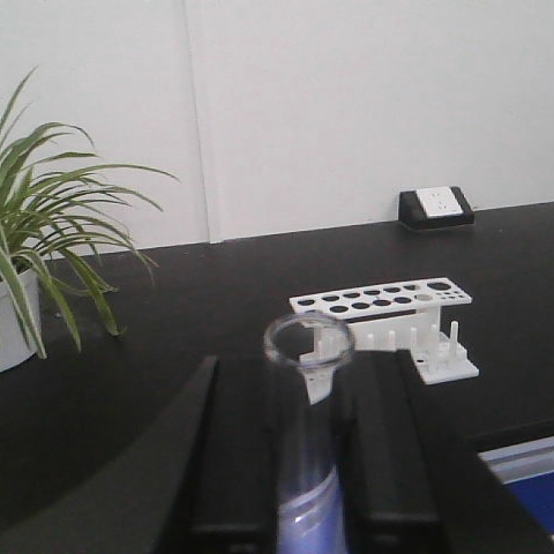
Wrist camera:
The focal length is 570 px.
<question>What is the position of the plant in centimetres, measured from the camera along the axes x right, y up, z forward?</question>
<answer>(-35.4, 5.0, 74.3)</answer>
